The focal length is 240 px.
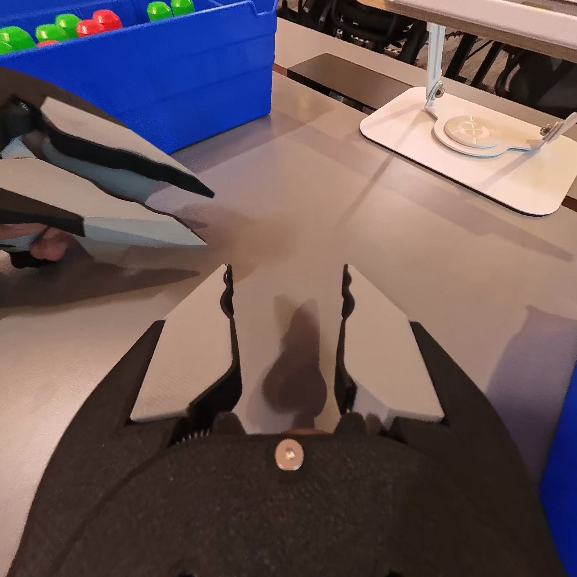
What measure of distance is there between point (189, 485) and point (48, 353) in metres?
0.188

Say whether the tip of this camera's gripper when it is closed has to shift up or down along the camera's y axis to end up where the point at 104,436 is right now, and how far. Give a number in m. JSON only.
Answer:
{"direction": "down", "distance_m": 0.049}

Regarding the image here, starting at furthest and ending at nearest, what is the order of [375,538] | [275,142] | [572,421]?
[275,142] > [572,421] > [375,538]

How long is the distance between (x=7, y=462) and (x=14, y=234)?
12.8cm

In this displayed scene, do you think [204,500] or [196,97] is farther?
[196,97]

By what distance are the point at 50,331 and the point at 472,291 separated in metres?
0.319

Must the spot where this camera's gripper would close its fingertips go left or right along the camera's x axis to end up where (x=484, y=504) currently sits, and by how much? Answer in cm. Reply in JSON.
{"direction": "right", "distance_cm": 3.8}

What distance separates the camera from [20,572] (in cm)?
3.9

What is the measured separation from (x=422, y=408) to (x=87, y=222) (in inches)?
6.47

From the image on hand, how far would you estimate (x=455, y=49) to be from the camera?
7.182 feet

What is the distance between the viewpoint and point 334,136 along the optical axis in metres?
0.296

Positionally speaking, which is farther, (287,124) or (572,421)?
(287,124)

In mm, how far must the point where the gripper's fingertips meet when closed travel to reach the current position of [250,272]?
56

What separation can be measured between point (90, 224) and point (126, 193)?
0.233 feet

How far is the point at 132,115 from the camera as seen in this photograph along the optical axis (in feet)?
0.734

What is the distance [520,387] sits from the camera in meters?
0.159

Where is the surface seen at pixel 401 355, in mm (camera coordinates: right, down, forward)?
(36, 21, 77)

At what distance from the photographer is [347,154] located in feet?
0.913

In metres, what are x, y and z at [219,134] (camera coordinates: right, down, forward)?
(-0.084, -0.187, 0.295)

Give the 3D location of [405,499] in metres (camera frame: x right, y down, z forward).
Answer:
(0.021, 0.038, 0.044)

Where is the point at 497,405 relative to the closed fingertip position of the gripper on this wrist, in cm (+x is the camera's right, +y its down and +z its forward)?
(13.3, 8.8, 0.1)

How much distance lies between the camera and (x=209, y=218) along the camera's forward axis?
228mm

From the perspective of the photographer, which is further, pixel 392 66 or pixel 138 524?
pixel 392 66

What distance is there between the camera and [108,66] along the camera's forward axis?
0.619ft

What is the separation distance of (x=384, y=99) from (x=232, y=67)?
0.219 meters

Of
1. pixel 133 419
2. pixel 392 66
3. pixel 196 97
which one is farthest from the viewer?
pixel 392 66

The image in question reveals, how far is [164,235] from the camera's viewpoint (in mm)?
148
